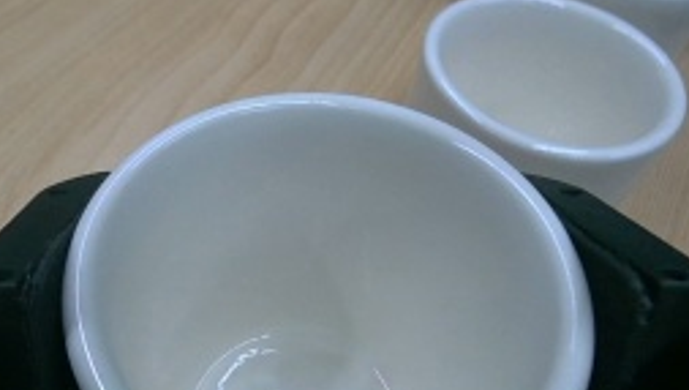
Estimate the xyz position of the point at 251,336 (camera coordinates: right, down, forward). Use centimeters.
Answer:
(-2.0, 3.0, 12.0)

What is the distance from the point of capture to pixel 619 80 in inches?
6.63

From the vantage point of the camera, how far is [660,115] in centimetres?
15.2

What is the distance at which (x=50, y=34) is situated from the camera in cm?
24.6

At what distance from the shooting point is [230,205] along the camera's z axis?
0.102 metres

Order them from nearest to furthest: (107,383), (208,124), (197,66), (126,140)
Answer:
(107,383) < (208,124) < (126,140) < (197,66)

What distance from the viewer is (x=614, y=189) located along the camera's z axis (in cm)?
14.6

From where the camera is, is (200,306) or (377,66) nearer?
(200,306)

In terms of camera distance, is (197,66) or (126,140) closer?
(126,140)

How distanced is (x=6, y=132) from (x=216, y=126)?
154mm

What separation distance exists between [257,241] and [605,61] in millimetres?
115

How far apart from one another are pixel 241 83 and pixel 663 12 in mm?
145

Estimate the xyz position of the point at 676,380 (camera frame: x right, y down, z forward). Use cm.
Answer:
(4.3, 2.4, 8.1)

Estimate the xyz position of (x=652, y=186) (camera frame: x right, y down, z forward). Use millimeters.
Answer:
(113, -2, 235)

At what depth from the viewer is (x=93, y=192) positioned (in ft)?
0.300

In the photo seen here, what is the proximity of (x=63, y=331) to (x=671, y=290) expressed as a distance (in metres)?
0.076

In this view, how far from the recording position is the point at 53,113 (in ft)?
0.711

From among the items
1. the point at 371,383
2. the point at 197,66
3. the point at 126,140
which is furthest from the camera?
the point at 197,66

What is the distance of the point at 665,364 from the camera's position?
0.263ft

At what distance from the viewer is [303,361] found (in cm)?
12.0

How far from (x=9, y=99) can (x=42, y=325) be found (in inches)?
7.18

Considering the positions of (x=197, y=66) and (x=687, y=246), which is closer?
(x=687, y=246)

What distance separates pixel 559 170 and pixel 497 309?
0.053 m
